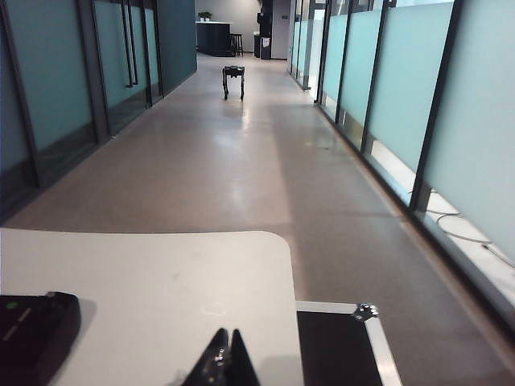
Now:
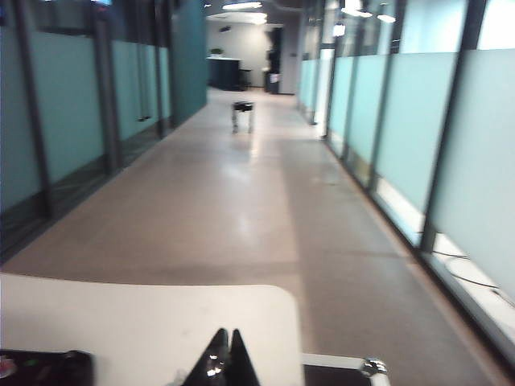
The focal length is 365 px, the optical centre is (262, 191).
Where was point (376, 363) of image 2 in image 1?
[370, 308]
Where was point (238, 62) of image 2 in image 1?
[228, 26]
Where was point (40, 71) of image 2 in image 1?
[19, 33]
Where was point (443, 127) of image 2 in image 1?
[438, 83]
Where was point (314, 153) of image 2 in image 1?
[307, 117]
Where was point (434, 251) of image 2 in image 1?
[427, 209]
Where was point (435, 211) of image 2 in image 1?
[429, 170]
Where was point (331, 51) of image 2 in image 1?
[325, 10]
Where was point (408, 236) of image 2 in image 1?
[401, 196]
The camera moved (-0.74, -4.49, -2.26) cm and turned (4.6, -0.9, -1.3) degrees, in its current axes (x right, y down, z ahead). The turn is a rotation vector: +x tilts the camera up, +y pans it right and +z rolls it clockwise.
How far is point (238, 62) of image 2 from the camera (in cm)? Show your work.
Same point in image 1: (228, 26)
Lens distortion: small
Corrected for the turn = (228, 26) rotated by (-4.6, 0.9, 1.3) degrees = (238, 60)
Shift in y = 60 - 62 = -2 px, too small to triangulate
Depth by eye ≈ 626.2 cm
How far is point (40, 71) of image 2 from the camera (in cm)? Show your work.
Same point in image 1: (19, 33)
Lens distortion: small
Corrected for the turn = (19, 33) rotated by (-4.6, 0.9, 1.3) degrees = (38, 63)
Shift in y = 63 - 71 = -8 px, too small to triangulate
Depth by eye ≈ 213.8 cm
